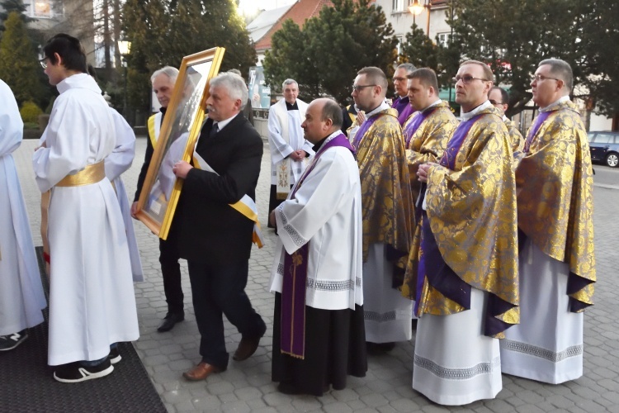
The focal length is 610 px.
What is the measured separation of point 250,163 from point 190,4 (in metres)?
25.9

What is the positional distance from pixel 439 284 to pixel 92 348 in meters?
2.24

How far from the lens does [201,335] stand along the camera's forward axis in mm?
4027

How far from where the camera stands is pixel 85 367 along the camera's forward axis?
3.98 m

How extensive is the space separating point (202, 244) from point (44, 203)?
1.09 metres

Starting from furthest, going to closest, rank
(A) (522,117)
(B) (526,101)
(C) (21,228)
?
(A) (522,117), (B) (526,101), (C) (21,228)

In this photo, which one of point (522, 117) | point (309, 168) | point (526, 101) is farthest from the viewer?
point (522, 117)

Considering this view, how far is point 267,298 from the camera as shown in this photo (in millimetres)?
5750

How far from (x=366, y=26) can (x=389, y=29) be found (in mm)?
1130

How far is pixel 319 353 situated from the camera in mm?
3674

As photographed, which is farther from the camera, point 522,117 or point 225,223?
point 522,117

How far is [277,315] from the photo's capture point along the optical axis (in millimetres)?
3811

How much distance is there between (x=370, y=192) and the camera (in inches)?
177

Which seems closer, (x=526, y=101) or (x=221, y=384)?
(x=221, y=384)

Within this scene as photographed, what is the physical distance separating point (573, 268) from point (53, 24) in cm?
4394

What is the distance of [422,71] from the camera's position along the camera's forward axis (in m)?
4.78

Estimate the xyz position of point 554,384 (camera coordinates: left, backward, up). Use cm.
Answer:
(-166, -411, -120)

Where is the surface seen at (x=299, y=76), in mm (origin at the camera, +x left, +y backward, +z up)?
(434, -25531, 5467)

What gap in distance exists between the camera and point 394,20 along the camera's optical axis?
38719 mm

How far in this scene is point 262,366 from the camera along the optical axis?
4.27m

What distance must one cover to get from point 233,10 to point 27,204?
20.5m

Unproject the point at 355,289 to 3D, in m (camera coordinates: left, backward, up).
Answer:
(-0.28, -3.68, -0.50)

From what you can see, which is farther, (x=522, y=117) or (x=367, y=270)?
(x=522, y=117)
